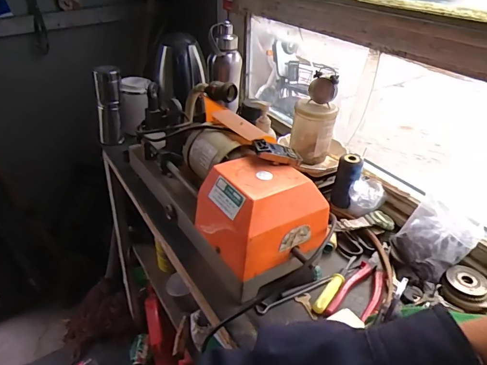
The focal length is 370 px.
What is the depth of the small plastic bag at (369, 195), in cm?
70.7
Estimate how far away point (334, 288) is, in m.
0.572
